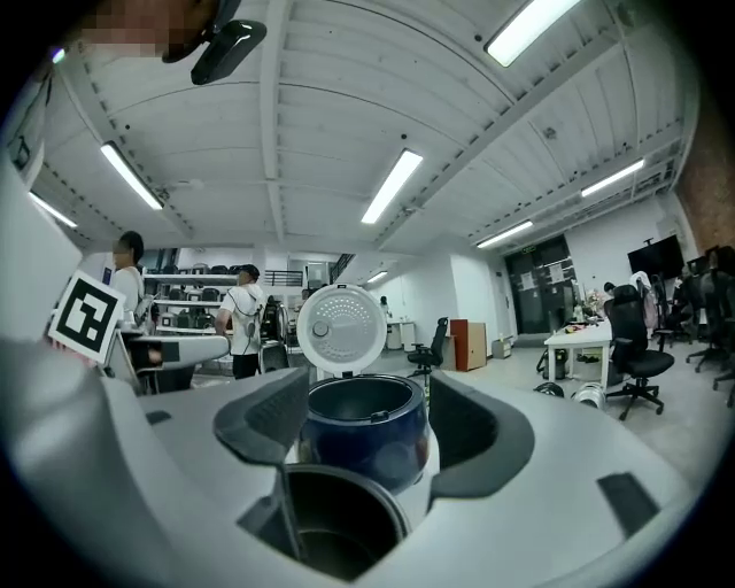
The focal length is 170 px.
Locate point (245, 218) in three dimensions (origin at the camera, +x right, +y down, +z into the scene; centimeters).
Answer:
(-206.5, -115.8, 246.0)

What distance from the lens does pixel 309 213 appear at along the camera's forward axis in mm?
2597

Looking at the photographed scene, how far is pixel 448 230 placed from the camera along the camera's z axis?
332.1 centimetres

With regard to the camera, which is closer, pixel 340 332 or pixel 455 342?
pixel 340 332

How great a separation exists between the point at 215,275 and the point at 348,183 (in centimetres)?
245.2

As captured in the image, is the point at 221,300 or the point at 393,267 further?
the point at 393,267

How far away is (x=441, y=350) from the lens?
272.9cm

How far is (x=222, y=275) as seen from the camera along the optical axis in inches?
89.30

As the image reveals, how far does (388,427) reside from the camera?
0.21 meters

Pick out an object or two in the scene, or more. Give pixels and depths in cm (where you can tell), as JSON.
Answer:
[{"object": "cooker", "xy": [365, 442], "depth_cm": 20.3}, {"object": "pot", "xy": [339, 523]}]

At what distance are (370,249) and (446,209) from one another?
1.75 m

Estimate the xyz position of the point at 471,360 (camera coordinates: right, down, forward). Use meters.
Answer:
(1.914, 1.342, 2.779)

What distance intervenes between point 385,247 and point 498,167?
2677mm

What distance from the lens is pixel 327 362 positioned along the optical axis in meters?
0.46

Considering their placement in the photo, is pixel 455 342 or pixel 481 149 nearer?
pixel 481 149

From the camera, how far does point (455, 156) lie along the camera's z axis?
1608 millimetres

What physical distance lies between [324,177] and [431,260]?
9.416 ft

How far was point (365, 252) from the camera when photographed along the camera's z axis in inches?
146.49
